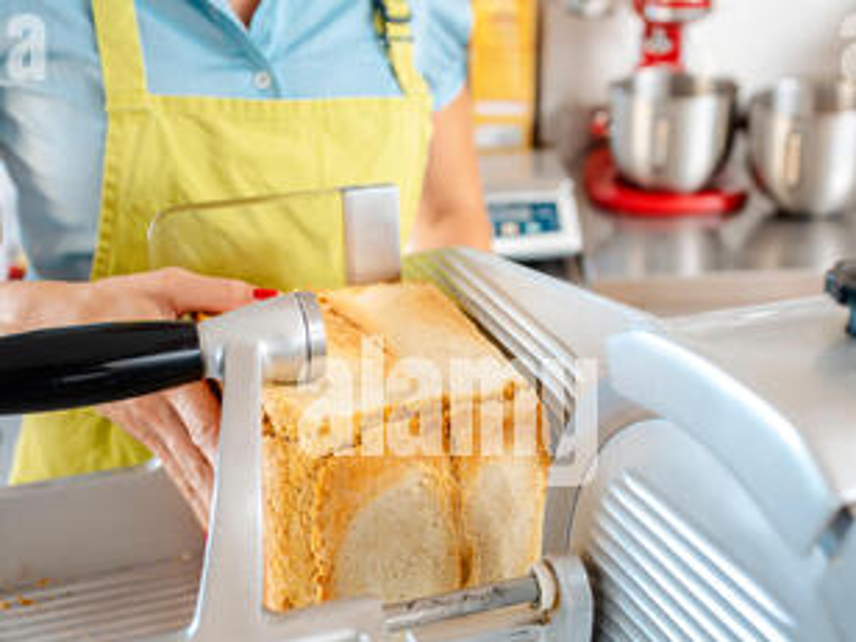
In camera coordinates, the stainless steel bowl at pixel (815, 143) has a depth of 253 cm.
